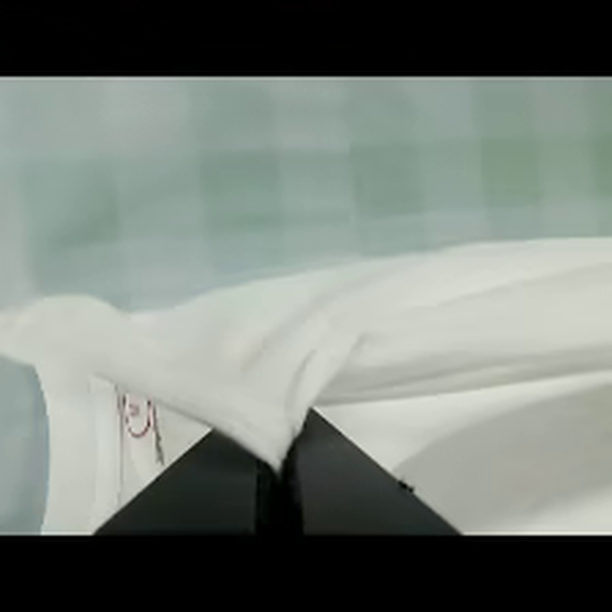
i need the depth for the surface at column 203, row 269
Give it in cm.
30.4 cm, roughly.
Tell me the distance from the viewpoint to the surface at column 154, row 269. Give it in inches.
Close to 11.7 in.
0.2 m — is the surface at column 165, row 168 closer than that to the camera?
Nope.
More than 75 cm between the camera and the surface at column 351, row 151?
Nope.
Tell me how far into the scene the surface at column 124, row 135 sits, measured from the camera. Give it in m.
Somewhere near 0.294 m.
